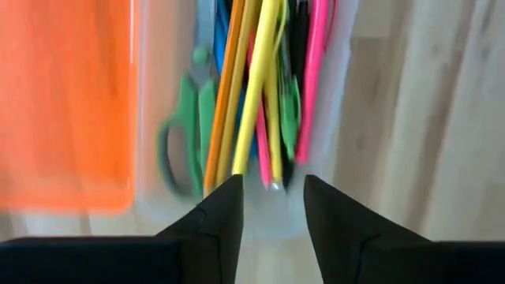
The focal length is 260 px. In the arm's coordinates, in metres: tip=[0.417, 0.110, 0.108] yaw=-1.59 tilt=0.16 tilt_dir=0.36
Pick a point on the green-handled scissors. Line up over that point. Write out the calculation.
Green-handled scissors: pixel (197, 99)
Going straight down, the gripper lands at: (274, 147)
Offset right in the picture ≈ -0.056 m
Offset up in the picture ≈ 0.035 m
Picture right, in the arm's axes = (cos(yaw), sin(yaw)) = (cos(-1.59), sin(-1.59)) = (-0.019, -1.000)
Picture up, in the arm's axes = (-sin(yaw), cos(yaw)) = (1.000, -0.019)
Move = offset right × picture right + offset up × picture up = -0.056 × (-0.019, -1.000) + 0.035 × (1.000, -0.019) = (0.036, 0.055) m
Target = tip + move = (0.417, 0.110) + (0.036, 0.055) = (0.453, 0.165) m
Length of the move = √(0.036² + 0.055²) = 0.066 m
Already lined up (within 0.02 m)? 0.066 ≥ 0.02, so no
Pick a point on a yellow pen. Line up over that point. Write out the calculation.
Yellow pen: pixel (237, 79)
Going straight down, the gripper lands at: (274, 147)
Offset right in the picture ≈ -0.026 m
Offset up in the picture ≈ 0.050 m
Picture right, in the arm's axes = (cos(yaw), sin(yaw)) = (cos(-1.59), sin(-1.59)) = (-0.019, -1.000)
Picture up, in the arm's axes = (-sin(yaw), cos(yaw)) = (1.000, -0.019)
Move = offset right × picture right + offset up × picture up = -0.026 × (-0.019, -1.000) + 0.050 × (1.000, -0.019) = (0.050, 0.025) m
Target = tip + move = (0.417, 0.110) + (0.050, 0.025) = (0.467, 0.135) m
Length of the move = √(0.050² + 0.025²) = 0.056 m
Already lined up (within 0.02 m)? 0.056 ≥ 0.02, so no
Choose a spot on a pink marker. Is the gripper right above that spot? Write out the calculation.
Pink marker: pixel (318, 54)
Going straight down, the gripper lands at: (274, 147)
Offset right in the picture ≈ 0.030 m
Offset up in the picture ≈ 0.067 m
Picture right, in the arm's axes = (cos(yaw), sin(yaw)) = (cos(-1.59), sin(-1.59)) = (-0.019, -1.000)
Picture up, in the arm's axes = (-sin(yaw), cos(yaw)) = (1.000, -0.019)
Move = offset right × picture right + offset up × picture up = 0.030 × (-0.019, -1.000) + 0.067 × (1.000, -0.019) = (0.066, -0.031) m
Target = tip + move = (0.417, 0.110) + (0.066, -0.031) = (0.483, 0.079) m
Length of the move = √(0.066² + (-0.031)²) = 0.073 m
Lined up (within 0.02 m)? 0.073 ≥ 0.02, so no
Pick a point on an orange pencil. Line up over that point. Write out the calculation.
Orange pencil: pixel (209, 177)
Going straight down, the gripper lands at: (274, 147)
Offset right in the picture ≈ -0.049 m
Offset up in the picture ≈ -0.022 m
Picture right, in the arm's axes = (cos(yaw), sin(yaw)) = (cos(-1.59), sin(-1.59)) = (-0.019, -1.000)
Picture up, in the arm's axes = (-sin(yaw), cos(yaw)) = (1.000, -0.019)
Move = offset right × picture right + offset up × picture up = -0.049 × (-0.019, -1.000) + (-0.022) × (1.000, -0.019) = (-0.021, 0.049) m
Target = tip + move = (0.417, 0.110) + (-0.021, 0.049) = (0.396, 0.159) m
Length of the move = √((-0.021)² + 0.049²) = 0.053 m
Already lined up (within 0.02 m)? 0.053 ≥ 0.02, so no
